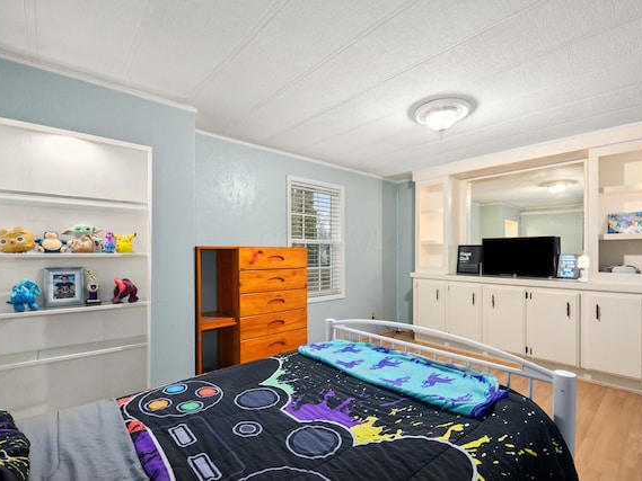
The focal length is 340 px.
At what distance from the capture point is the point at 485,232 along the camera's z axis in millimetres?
4203

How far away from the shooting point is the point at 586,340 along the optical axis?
10.2ft

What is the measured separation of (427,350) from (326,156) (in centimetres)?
272

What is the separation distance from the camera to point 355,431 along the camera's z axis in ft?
3.97

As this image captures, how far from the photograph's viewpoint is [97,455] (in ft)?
3.54

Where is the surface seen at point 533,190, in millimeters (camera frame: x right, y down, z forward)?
(2478, -578, 3892)

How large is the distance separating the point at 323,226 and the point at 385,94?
220cm

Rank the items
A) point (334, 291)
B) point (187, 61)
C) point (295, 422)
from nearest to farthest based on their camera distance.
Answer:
point (295, 422) < point (187, 61) < point (334, 291)

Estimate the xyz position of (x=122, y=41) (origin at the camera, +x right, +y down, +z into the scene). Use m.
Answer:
(-1.09, -1.09, 1.90)

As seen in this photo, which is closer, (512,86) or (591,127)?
(512,86)

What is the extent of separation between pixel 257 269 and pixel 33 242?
1573 millimetres

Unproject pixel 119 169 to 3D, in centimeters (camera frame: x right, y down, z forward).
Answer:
(-137, -48, 236)

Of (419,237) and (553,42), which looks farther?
(419,237)

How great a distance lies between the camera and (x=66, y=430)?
4.02 feet

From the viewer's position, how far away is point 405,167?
4512 millimetres

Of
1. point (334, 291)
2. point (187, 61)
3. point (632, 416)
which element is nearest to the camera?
point (187, 61)

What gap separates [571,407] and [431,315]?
10.0 feet

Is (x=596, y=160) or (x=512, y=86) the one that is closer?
(x=512, y=86)

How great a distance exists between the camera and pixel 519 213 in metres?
3.97

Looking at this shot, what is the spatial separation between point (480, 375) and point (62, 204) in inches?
103

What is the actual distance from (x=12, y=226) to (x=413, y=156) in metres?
3.62

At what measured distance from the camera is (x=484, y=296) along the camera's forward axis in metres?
3.86

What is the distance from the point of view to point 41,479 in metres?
0.96
